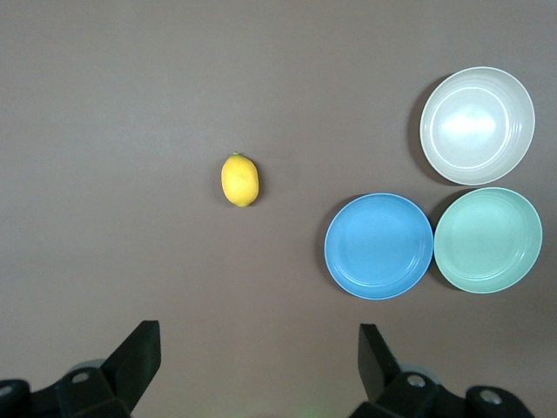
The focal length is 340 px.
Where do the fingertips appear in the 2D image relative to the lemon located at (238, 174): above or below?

Below

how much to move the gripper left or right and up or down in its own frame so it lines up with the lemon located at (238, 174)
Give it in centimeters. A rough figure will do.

Left: 6 centimeters, then up: 9 centimeters

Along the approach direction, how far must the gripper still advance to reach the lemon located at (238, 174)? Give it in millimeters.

~395 millimeters

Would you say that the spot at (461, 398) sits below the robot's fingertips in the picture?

Yes

